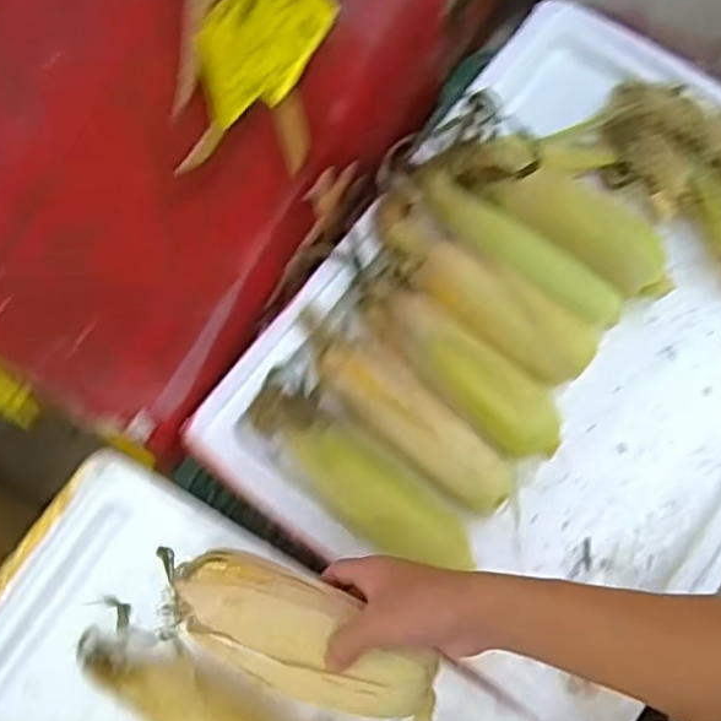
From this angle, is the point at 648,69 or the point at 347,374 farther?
the point at 648,69

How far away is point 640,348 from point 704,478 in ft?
0.44

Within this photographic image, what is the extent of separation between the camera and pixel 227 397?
2.118 ft

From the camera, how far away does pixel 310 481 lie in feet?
2.01

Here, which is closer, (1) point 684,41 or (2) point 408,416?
(2) point 408,416

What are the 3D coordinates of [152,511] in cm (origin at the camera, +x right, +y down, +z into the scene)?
(-17.7, 13.0, 61.9)

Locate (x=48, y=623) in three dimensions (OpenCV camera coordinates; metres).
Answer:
(-0.256, 0.216, 0.593)

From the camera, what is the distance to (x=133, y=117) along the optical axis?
0.41 m

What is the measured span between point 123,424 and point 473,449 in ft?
0.92

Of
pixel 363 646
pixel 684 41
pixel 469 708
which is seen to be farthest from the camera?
pixel 684 41

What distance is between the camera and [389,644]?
0.45 meters

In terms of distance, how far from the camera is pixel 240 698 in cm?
56.0

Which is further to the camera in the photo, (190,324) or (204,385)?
(204,385)

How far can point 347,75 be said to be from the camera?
0.70 metres

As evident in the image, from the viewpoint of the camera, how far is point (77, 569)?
604 millimetres

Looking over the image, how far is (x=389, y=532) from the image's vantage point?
587 mm

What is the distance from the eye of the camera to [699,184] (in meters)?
0.67

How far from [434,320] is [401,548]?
19.9cm

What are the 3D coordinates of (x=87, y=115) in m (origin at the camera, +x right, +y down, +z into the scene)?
(-0.135, -0.120, 0.375)

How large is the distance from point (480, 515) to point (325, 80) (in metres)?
0.43

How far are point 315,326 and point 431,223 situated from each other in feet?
0.48

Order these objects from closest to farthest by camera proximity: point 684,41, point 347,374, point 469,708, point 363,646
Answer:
1. point 363,646
2. point 469,708
3. point 347,374
4. point 684,41

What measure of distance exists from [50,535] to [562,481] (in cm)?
44.1
